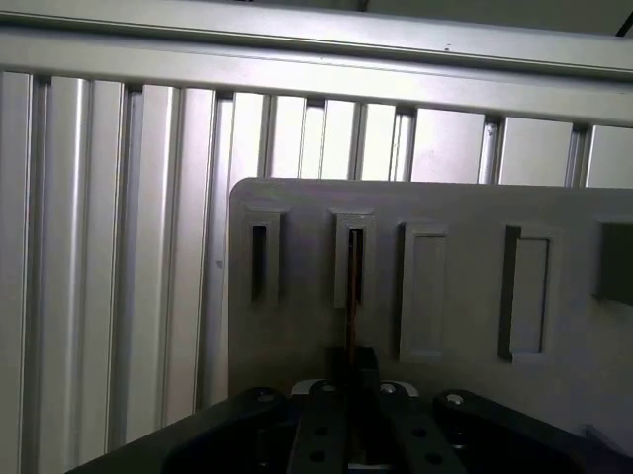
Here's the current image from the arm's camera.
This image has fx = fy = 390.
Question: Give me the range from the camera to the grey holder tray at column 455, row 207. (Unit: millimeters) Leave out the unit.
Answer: 163

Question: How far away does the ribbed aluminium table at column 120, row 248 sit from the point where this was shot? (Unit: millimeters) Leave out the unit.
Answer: 174

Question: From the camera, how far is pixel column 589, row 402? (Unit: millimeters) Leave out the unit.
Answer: 172

